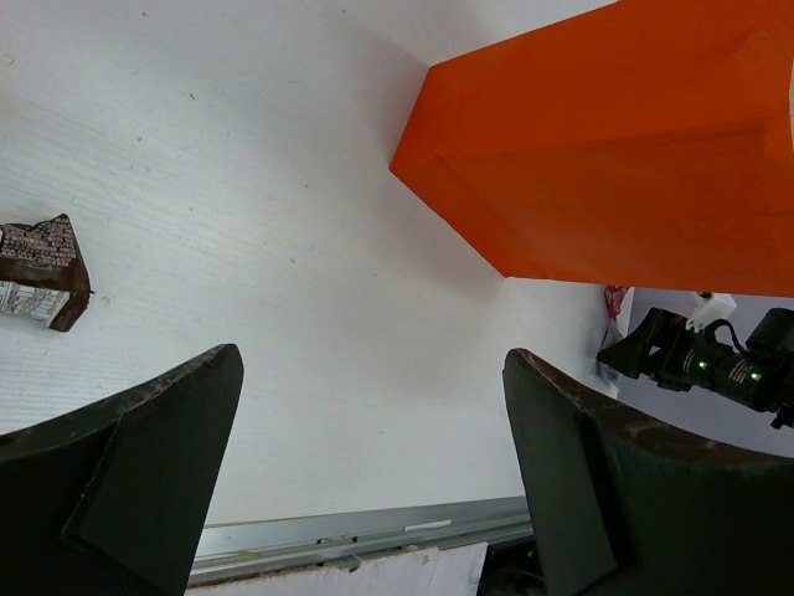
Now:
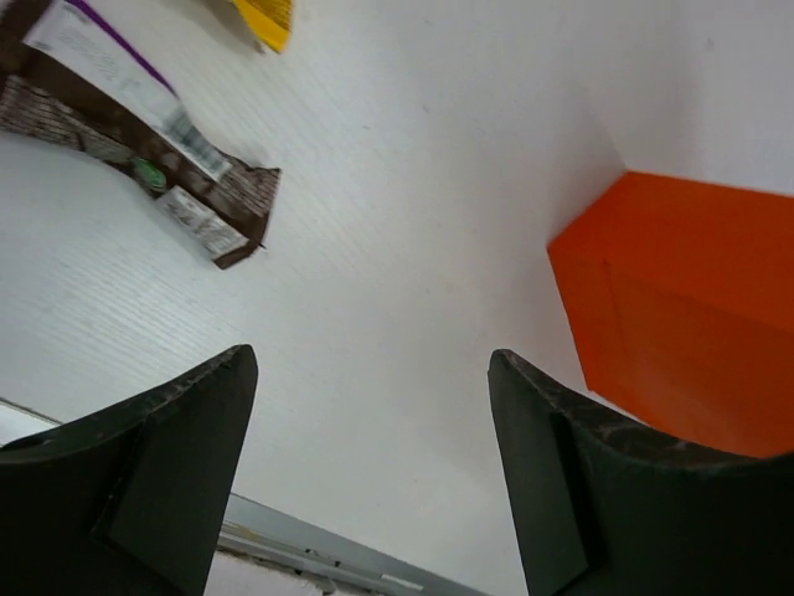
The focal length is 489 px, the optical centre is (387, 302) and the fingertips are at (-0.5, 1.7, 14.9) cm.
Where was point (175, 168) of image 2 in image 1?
out of view
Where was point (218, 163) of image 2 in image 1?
out of view
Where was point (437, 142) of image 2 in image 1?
[221, 121]
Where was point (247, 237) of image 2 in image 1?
[67, 291]
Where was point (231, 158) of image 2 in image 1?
[2, 225]
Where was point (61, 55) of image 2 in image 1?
out of view
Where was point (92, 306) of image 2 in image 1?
out of view
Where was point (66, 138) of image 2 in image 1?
out of view
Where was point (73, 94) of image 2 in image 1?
out of view
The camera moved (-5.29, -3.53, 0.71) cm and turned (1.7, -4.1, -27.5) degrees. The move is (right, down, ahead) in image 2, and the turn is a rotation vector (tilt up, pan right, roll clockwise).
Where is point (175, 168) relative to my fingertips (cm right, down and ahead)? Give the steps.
In image 1: out of view, so can't triangulate
Depth: about 20.8 cm
Right of the camera = (x - centre x) * depth / focal length = (175 - 387) * 20.8 / 489 = -9.0 cm
Down from the camera = (y - centre y) * depth / focal length = (168 - 302) * 20.8 / 489 = -5.7 cm
From the fingertips = (right, down, depth) - fingertips = (-9.0, -5.7, 20.8) - (-0.5, 1.7, 14.9) = (-8.5, -7.4, 5.9) cm
Would closing now pinch that exact spot? no
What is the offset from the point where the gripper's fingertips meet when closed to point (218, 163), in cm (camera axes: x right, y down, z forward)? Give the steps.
In image 1: out of view, so can't triangulate
Depth: about 21.7 cm
Right of the camera = (x - centre x) * depth / focal length = (218 - 387) * 21.7 / 489 = -7.5 cm
Down from the camera = (y - centre y) * depth / focal length = (163 - 302) * 21.7 / 489 = -6.2 cm
From the fingertips = (right, down, depth) - fingertips = (-7.5, -6.2, 21.7) - (-0.5, 1.7, 14.9) = (-7.0, -7.9, 6.8) cm
Would closing now pinch that exact spot? no
